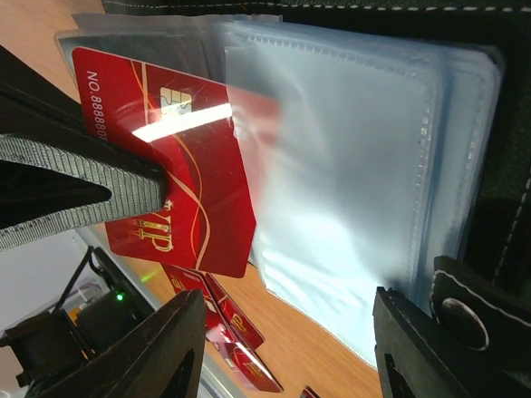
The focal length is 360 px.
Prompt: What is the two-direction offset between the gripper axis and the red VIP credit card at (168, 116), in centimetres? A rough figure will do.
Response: left: 3 cm, then up: 5 cm

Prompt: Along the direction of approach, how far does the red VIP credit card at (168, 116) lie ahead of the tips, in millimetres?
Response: 25 mm

